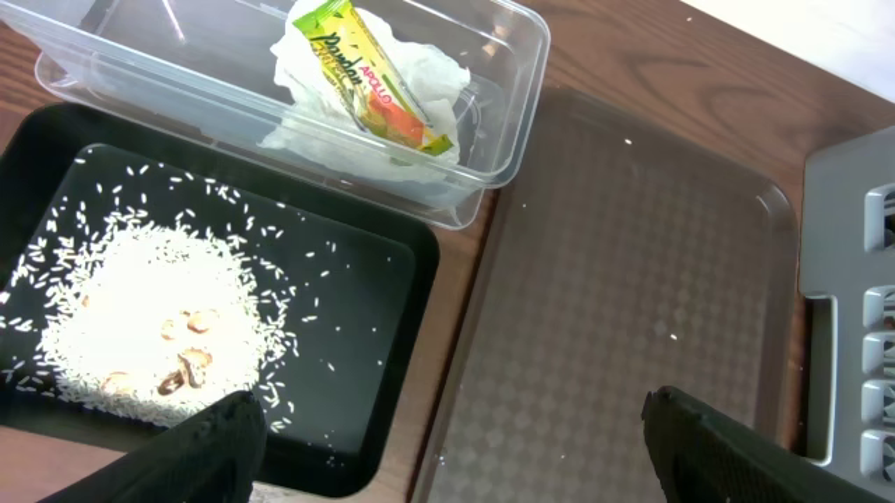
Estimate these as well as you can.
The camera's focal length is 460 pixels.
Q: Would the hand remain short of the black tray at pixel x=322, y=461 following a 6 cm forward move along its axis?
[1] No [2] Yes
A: [2] Yes
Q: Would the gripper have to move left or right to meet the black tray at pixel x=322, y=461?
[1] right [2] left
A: [2] left
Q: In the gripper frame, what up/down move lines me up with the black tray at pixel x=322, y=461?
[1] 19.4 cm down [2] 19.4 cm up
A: [1] 19.4 cm down
